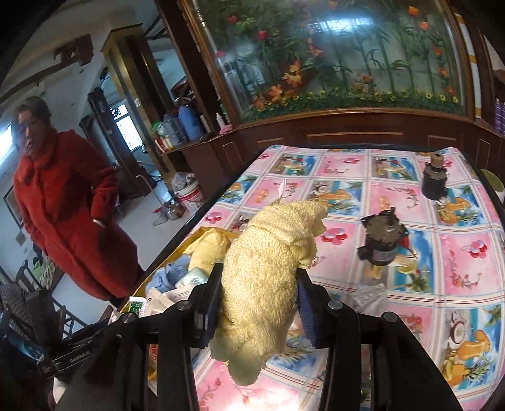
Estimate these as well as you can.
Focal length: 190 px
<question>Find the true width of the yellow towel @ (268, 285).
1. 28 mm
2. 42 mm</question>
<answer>2.</answer>
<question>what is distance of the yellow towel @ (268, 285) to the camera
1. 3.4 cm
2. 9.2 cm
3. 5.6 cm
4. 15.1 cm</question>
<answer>2.</answer>
